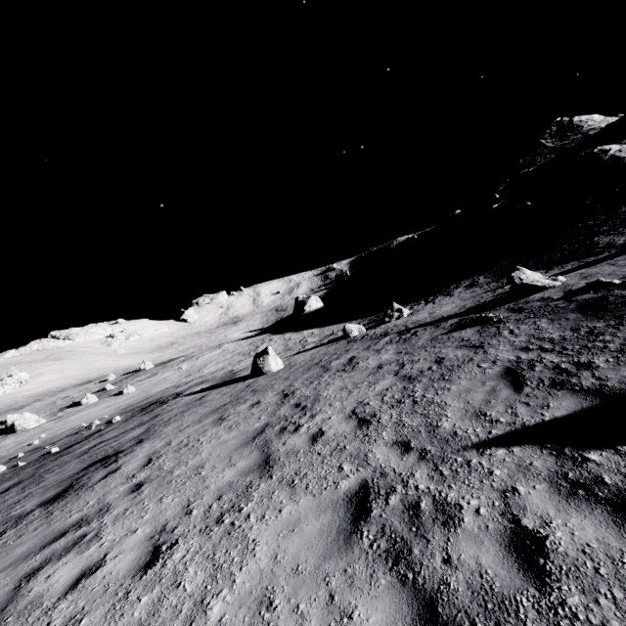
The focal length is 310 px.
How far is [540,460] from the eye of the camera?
13.0 feet

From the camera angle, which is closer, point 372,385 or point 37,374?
point 372,385

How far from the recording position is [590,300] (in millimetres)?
8594

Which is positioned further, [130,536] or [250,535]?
[130,536]

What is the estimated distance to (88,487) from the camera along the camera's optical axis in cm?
769

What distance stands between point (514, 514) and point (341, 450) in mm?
2879

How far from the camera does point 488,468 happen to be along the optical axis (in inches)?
163

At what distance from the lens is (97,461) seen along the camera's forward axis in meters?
9.70

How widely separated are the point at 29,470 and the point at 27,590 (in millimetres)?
9242

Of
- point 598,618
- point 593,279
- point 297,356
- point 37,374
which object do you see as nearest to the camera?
point 598,618

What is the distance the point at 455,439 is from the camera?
4.93m

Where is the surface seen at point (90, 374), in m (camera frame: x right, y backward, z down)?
(-44.92, -63.19, 12.34)

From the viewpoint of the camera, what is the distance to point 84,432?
1562 cm

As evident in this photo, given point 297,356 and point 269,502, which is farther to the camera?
point 297,356

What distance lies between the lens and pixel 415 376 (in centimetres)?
809

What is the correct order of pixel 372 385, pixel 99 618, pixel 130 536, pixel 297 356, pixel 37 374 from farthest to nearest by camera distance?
pixel 37 374, pixel 297 356, pixel 372 385, pixel 130 536, pixel 99 618

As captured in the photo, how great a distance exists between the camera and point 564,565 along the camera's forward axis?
275cm

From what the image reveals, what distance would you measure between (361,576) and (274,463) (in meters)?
3.06

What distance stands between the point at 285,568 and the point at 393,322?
658 inches

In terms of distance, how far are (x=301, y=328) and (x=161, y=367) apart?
18.0 m

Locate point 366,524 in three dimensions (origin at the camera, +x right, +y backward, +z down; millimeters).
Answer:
(669, -3930, 2659)

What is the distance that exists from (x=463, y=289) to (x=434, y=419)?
1926cm

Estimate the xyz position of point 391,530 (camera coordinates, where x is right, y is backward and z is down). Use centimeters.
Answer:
(94, -373, 260)
